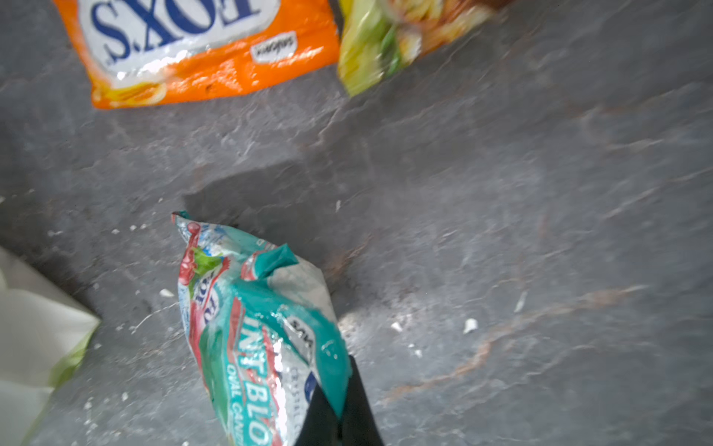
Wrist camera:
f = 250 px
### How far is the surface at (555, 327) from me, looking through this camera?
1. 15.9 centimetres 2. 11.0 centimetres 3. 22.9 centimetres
1. 15.9 centimetres

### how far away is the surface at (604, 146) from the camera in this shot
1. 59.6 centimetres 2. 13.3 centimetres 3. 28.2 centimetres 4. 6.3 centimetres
2. 13.3 centimetres

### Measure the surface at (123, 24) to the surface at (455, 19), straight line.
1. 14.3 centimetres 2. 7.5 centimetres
1. 14.3 centimetres

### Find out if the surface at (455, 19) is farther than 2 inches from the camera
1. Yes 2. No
1. Yes

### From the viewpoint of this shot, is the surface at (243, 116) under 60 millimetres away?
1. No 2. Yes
1. No

